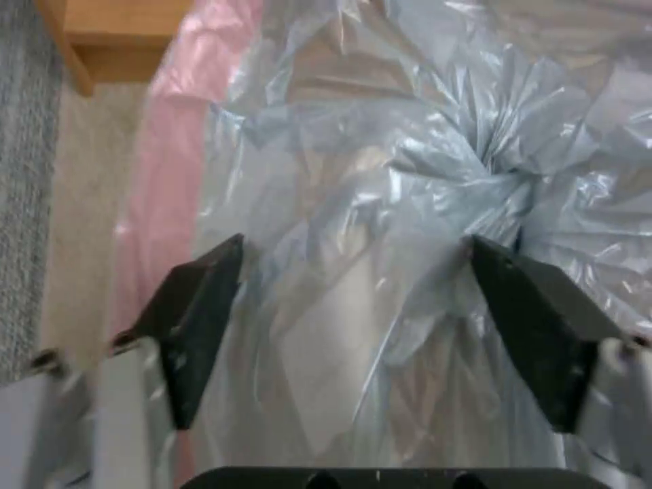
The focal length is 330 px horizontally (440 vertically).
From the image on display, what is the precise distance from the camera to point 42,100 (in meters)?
0.378

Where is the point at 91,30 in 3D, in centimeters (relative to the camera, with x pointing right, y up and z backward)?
(-24.0, 16.5, -34.0)

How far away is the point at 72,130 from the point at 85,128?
0.044 feet

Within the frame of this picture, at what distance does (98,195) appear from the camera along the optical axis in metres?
0.358

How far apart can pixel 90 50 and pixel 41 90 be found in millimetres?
77

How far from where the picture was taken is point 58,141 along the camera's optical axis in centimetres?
36.6

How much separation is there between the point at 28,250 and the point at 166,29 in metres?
0.220

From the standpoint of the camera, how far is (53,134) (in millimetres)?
369

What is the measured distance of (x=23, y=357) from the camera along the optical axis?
304mm

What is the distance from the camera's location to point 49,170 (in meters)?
0.357

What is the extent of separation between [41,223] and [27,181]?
4.2 cm

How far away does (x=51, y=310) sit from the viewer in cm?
31.9

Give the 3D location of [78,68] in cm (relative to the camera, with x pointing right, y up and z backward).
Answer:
(-27.0, 14.5, -36.2)

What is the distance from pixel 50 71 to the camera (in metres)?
0.390

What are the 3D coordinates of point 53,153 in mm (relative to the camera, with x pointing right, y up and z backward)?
(-297, 75, -363)

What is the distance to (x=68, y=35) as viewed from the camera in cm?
33.7
